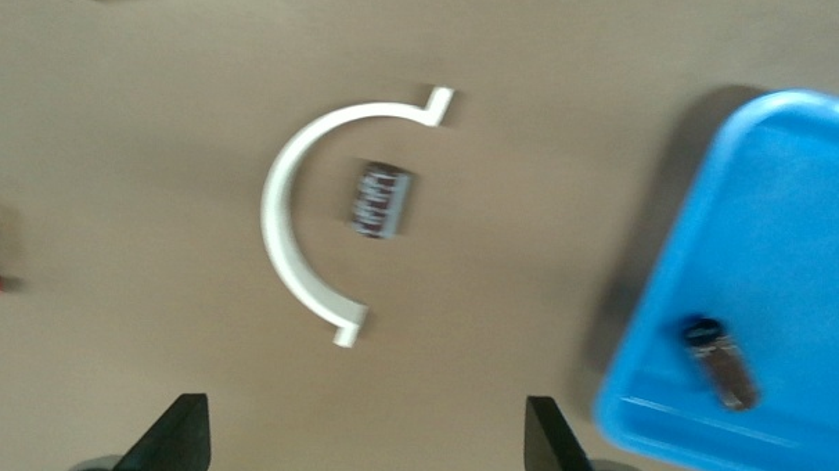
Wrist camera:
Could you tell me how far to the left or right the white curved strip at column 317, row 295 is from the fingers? The left/right gap between the gripper fingers and the white curved strip at column 317, row 295 measures 5.0 cm left.
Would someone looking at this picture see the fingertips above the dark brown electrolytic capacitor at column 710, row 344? No.
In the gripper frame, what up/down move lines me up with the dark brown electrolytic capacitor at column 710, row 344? For the arm to point straight at the dark brown electrolytic capacitor at column 710, row 344, its up/down shift in the tool frame is 3.7 cm down.
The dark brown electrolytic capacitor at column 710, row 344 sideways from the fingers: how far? Taken left-right from the claw, the dark brown electrolytic capacitor at column 710, row 344 is located 21.8 cm right.
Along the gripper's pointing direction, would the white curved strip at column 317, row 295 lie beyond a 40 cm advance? no
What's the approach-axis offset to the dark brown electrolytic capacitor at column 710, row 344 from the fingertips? Along the tool axis, the dark brown electrolytic capacitor at column 710, row 344 sits beyond the tool tip by 19.1 cm.
